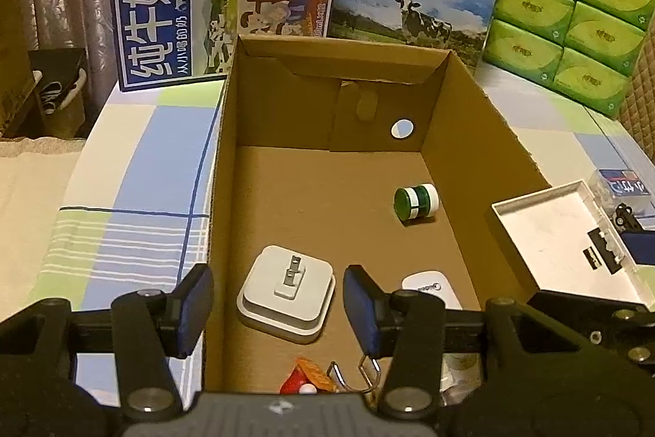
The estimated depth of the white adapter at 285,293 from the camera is 12 in.
